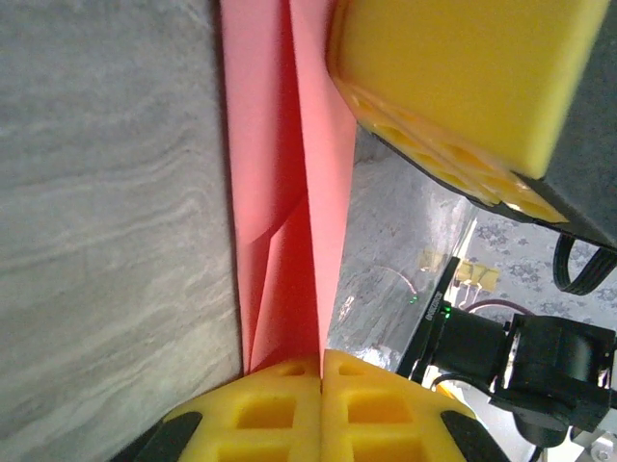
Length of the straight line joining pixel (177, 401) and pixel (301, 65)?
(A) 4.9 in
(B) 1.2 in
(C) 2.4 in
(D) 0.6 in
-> (C) 2.4 in
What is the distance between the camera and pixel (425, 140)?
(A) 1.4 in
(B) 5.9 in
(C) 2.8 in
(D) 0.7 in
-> (C) 2.8 in
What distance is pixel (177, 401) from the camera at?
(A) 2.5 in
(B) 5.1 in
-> (A) 2.5 in
